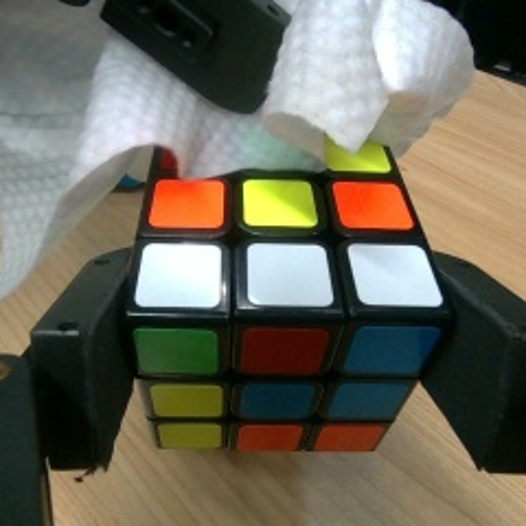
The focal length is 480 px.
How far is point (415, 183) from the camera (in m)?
0.28
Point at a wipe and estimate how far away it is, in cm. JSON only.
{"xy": [93, 121], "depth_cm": 10.3}
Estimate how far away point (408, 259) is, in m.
0.09
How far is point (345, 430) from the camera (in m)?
0.10
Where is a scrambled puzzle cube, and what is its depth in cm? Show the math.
Position in the image: (286, 329)
Opposite edges: (130, 296), (446, 296)
Apparent size = 446 - 130 = 316 px
True size ~ 5.4 cm
Distance = focal length * true size / apparent size = 480 * 5.4 / 316 = 8.2 cm
